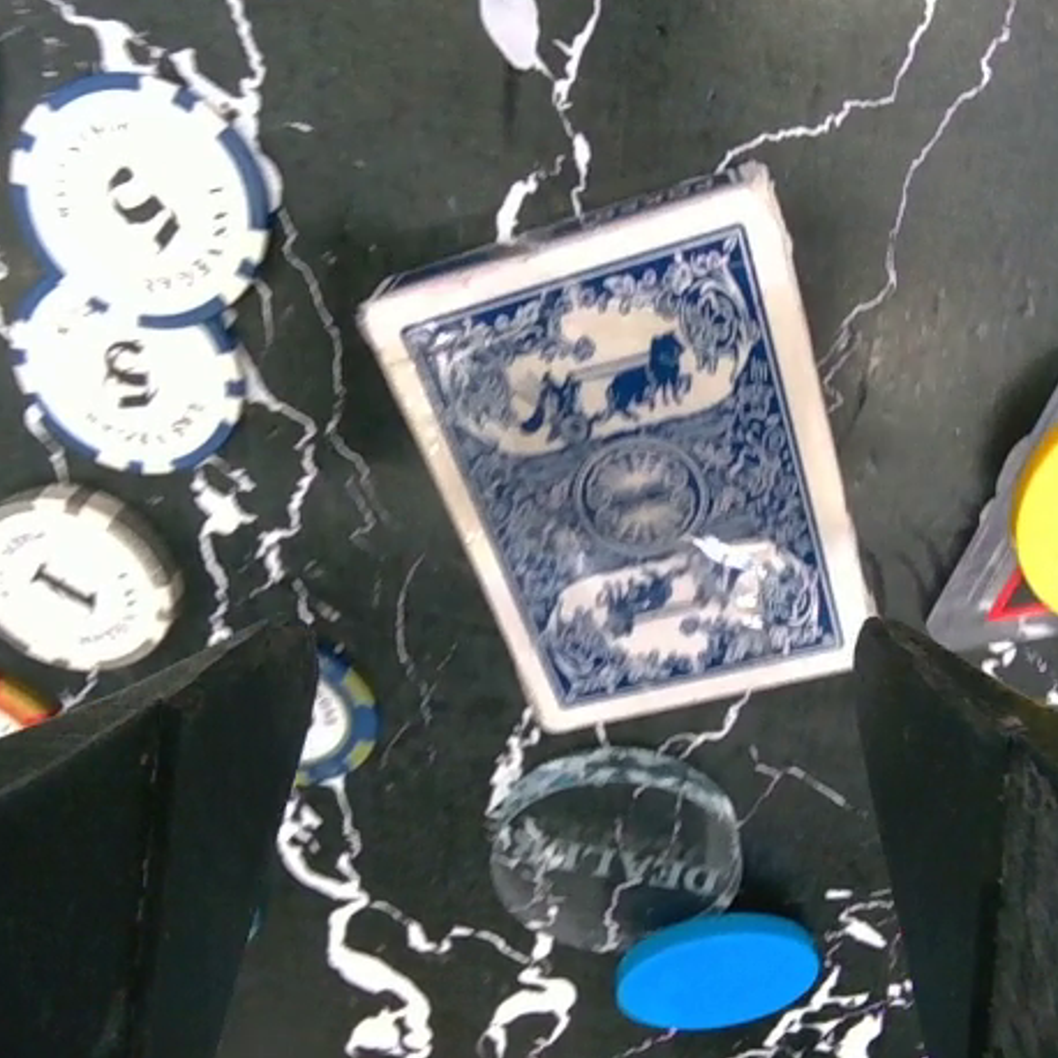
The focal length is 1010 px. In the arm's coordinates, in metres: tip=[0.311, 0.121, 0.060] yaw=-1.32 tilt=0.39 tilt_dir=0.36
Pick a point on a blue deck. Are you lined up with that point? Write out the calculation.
Blue deck: at (631, 477)
Going straight down, the gripper lands at: (589, 548)
Offset right in the image: about 0.007 m
Offset up in the image: about 0.014 m
Image right, in the arm's axes = (cos(yaw), sin(yaw)) = (cos(-1.32), sin(-1.32)) = (0.248, -0.969)
Image up, in the arm's axes = (-sin(yaw), cos(yaw)) = (0.969, 0.248)
Move = offset right * image right + offset up * image up = 0.007 * (0.248, -0.969) + 0.014 * (0.969, 0.248) = (0.015, -0.003) m
Goal = tip + move = (0.311, 0.121) + (0.015, -0.003) = (0.326, 0.118) m
Length of the move = sqrt(0.015^2 + (-0.003)^2) = 0.015 m
Lined up (within 0.02 m)? 0.015 < 0.02, so yes
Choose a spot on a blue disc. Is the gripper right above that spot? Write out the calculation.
Blue disc: at (717, 969)
Going straight down, the gripper lands at: (589, 548)
Offset right in the image: about 0.027 m
Offset up in the image: about -0.123 m
Image right, in the arm's axes = (cos(yaw), sin(yaw)) = (cos(-1.32), sin(-1.32)) = (0.248, -0.969)
Image up, in the arm's axes = (-sin(yaw), cos(yaw)) = (0.969, 0.248)
Move = offset right * image right + offset up * image up = 0.027 * (0.248, -0.969) + (-0.123) * (0.969, 0.248) = (-0.112, -0.057) m
Goal = tip + move = (0.311, 0.121) + (-0.112, -0.057) = (0.199, 0.064) m
Length of the move = sqrt((-0.112)^2 + (-0.057)^2) = 0.126 m
Lined up (within 0.02 m)? 0.126 >= 0.02, so no
